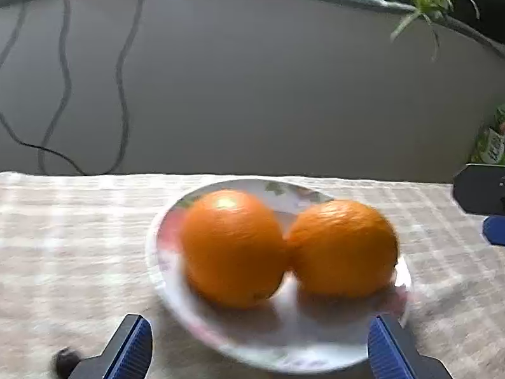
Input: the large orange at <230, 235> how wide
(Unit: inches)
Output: 2in
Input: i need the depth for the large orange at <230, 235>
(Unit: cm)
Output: 22cm
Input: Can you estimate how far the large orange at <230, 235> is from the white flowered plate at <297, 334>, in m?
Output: 0.08m
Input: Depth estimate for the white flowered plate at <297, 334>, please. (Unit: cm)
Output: 24cm
